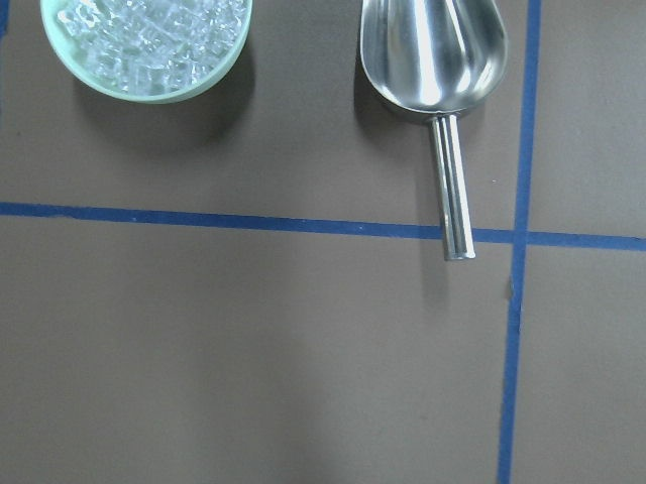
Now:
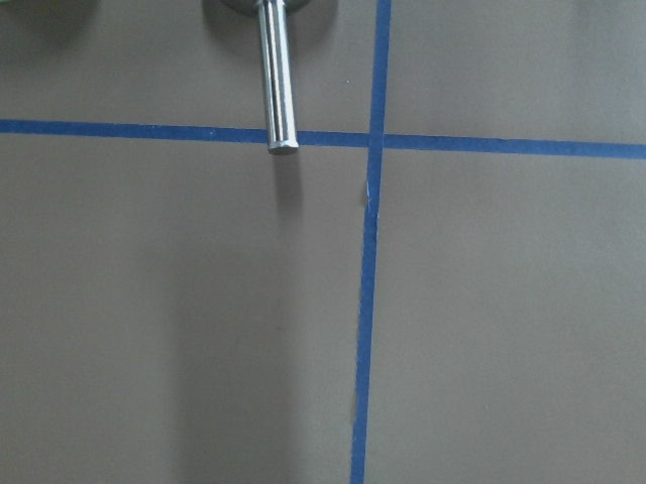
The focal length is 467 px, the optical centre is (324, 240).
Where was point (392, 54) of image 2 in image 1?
[536, 156]
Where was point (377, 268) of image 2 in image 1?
[520, 359]
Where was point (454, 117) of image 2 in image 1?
[594, 216]
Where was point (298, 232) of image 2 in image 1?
[444, 323]
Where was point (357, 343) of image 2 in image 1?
[500, 431]
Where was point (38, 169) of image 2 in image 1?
[188, 259]
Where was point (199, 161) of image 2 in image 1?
[348, 254]
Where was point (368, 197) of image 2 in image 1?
[513, 290]
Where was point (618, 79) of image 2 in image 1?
out of view
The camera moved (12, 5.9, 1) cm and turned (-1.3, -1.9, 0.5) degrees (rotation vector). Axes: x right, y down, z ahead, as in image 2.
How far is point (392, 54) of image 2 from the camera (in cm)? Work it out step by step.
Match in image 1: (536, 156)
Lens distortion: small
Corrected for the turn = (536, 156) rotated by (1.3, 1.9, -0.5) degrees = (555, 142)
Shift in x = 555 - 392 = 163 px
Pixels from centre = 555 - 324 = 231 px
Depth = (focal length × move right - pixels from centre × move ahead) / shift = (467 × 12 - 231 × 1) / 163 = (5604 - 231) / 163 = 5373 / 163 = 33.0 cm
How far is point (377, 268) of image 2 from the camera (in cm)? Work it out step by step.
Match in image 1: (520, 359)
Lens distortion: small
Corrected for the turn = (520, 359) rotated by (1.3, 1.9, -0.5) degrees = (538, 348)
Shift in x = 538 - 377 = 161 px
Pixels from centre = 538 - 324 = 214 px
Depth = (focal length × move right - pixels from centre × move ahead) / shift = (467 × 12 - 214 × 1) / 161 = (5604 - 214) / 161 = 5390 / 161 = 33.5 cm
